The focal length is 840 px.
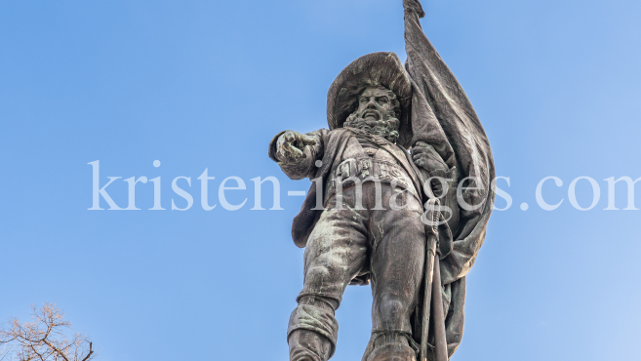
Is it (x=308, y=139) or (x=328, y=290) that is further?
(x=308, y=139)

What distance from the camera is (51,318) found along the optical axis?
1121cm

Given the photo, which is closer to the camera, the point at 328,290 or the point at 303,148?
the point at 328,290

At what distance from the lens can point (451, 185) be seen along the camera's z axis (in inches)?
219

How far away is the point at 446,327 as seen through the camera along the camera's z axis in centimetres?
522

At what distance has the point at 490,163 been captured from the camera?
5886 mm

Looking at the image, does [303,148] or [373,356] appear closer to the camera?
[373,356]

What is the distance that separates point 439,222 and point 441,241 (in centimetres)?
15

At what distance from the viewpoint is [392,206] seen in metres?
4.91

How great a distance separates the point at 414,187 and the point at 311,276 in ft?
3.37

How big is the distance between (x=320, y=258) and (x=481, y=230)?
132cm

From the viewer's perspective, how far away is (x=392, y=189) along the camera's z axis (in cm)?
503

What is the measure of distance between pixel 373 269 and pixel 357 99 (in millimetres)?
1704

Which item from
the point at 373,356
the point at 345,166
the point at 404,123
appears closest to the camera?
the point at 373,356

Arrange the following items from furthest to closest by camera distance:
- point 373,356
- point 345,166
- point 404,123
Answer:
point 404,123
point 345,166
point 373,356

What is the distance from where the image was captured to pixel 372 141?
217 inches

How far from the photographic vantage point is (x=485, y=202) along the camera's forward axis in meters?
5.63

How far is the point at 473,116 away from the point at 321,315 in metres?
2.44

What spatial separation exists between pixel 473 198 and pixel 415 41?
1710mm

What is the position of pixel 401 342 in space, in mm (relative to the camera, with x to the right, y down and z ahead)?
(425, 854, 4383)

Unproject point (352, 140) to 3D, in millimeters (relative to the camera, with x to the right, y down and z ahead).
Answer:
(213, -260, 5530)

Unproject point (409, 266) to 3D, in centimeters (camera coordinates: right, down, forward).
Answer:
(50, 48, 467)

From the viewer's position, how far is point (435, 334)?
4.60m
